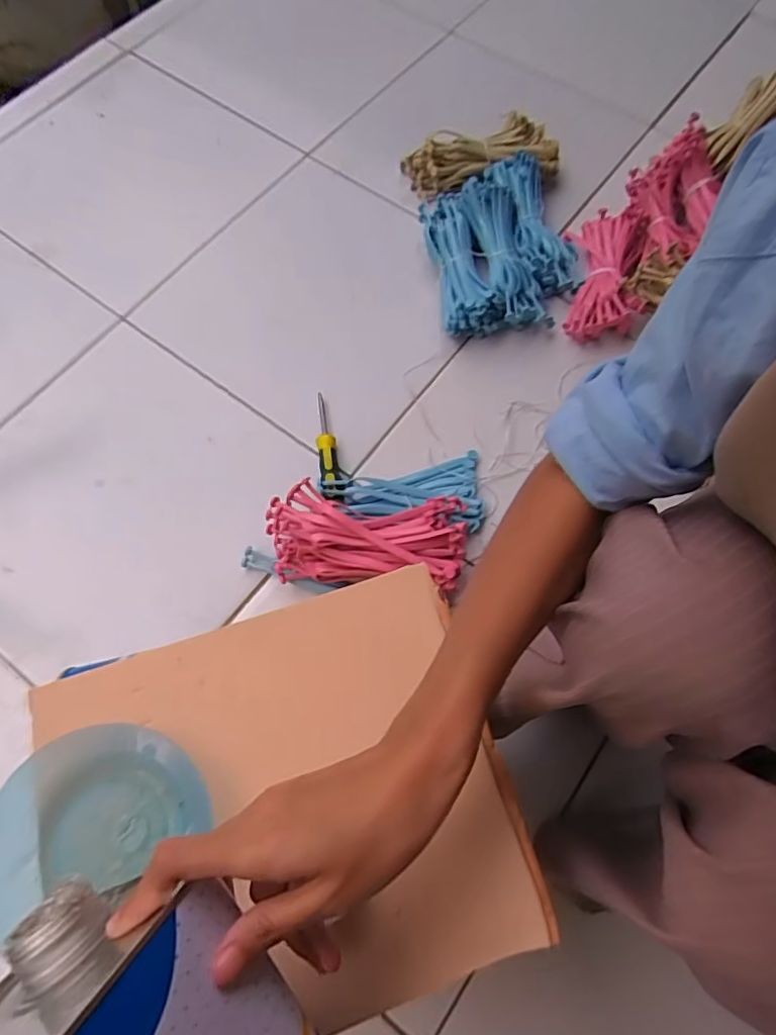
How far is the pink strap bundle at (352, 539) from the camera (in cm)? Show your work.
Opposite edges: (265, 528), (467, 542)
Real size: about 22.2 cm
Size in the image = sqrt((467 - 265)^2 + (542 - 528)^2) = 202 px
Focal length: about 570 px
Depth = focal length * real size / size in the image = 570 * 22.2 / 202 = 62.6 cm
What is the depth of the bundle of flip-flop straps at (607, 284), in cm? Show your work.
Opposite edges: (602, 210), (600, 338)
Real size: about 17.6 cm
Size in the image = sqrt((602 - 600)^2 + (338 - 210)^2) = 128 px
Depth = focal length * real size / size in the image = 570 * 17.6 / 128 = 78.4 cm
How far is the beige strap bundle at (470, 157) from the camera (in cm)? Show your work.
Opposite edges: (400, 168), (558, 143)
Real size: about 24.0 cm
Size in the image = sqrt((558 - 400)^2 + (168 - 143)^2) = 160 px
Depth = focal length * real size / size in the image = 570 * 24.0 / 160 = 85.5 cm
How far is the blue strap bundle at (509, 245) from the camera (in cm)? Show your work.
Opposite edges: (494, 162), (531, 326)
Real size: about 23.4 cm
Size in the image = sqrt((531 - 494)^2 + (326 - 162)^2) = 168 px
Depth = focal length * real size / size in the image = 570 * 23.4 / 168 = 79.4 cm
